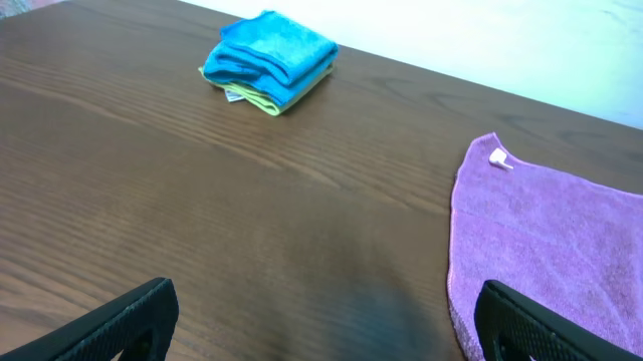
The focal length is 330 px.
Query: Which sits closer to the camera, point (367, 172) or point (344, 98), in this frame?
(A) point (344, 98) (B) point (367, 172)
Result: B
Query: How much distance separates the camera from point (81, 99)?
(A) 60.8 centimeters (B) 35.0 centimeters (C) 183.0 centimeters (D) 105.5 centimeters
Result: B
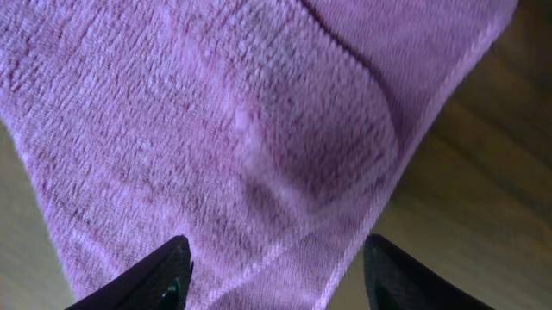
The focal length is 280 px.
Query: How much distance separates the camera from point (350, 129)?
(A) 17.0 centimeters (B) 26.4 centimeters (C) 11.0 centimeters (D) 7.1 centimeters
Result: C
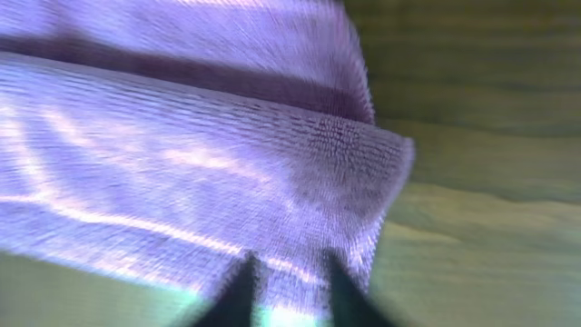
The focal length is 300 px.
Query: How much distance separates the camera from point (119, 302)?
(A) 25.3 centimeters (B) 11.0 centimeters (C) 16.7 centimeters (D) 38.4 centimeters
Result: C
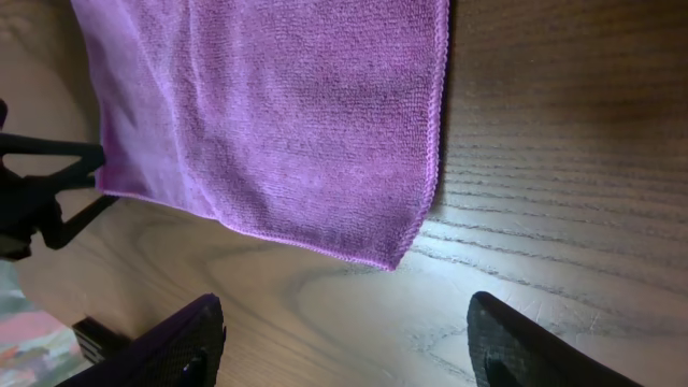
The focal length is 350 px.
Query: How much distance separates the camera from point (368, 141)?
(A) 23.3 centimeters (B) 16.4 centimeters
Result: B
